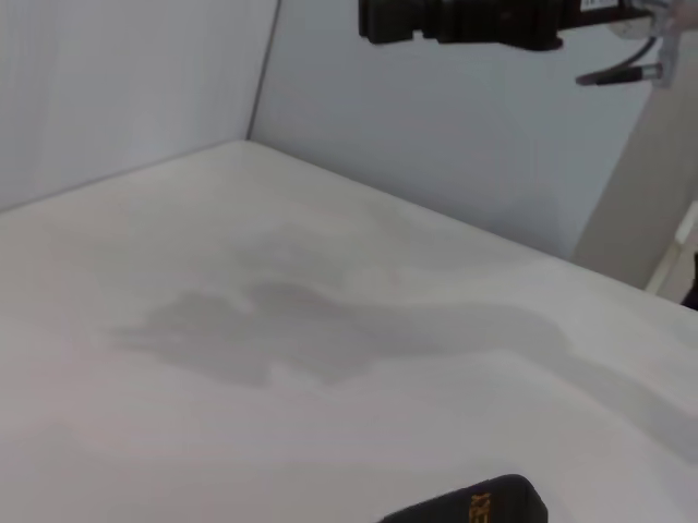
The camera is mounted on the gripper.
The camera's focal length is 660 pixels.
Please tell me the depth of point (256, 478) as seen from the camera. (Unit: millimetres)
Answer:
362 mm
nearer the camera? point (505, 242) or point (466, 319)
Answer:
point (466, 319)
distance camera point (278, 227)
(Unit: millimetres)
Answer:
663 mm
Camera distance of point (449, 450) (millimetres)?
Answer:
438 mm
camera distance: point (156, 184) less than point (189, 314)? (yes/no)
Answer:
no
